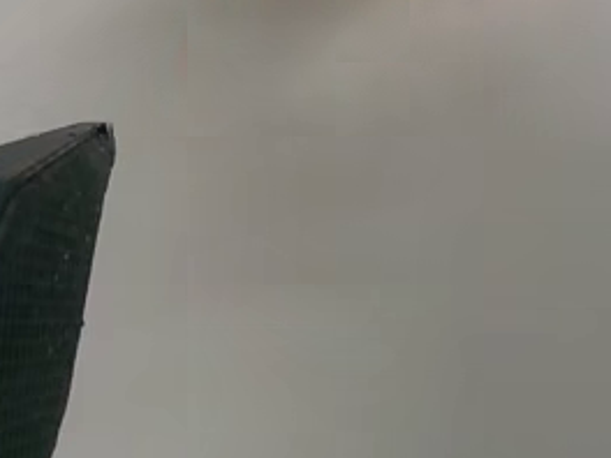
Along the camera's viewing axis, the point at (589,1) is 16.1 centimeters out.
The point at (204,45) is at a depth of 17.5 centimeters.
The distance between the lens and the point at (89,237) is 9.6 centimeters.
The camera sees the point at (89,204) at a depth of 9.6 centimeters.
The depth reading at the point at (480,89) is 15.7 centimeters.
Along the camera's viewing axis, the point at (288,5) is 17.6 centimeters out.
